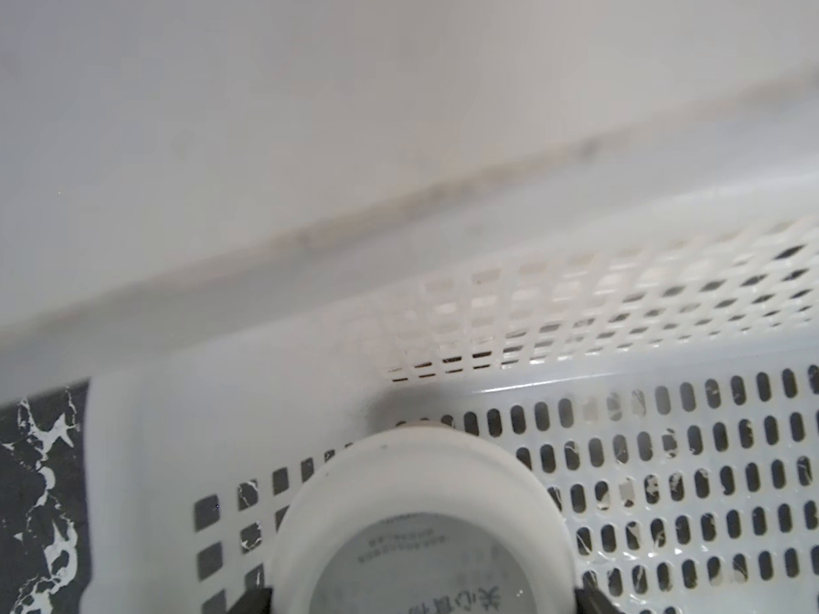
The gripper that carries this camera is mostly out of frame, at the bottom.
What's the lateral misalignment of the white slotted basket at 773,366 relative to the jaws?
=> 13.2 cm to the right.
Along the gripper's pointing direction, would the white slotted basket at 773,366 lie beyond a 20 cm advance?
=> Nope.
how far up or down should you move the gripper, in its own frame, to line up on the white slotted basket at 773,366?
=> 1.0 cm up.
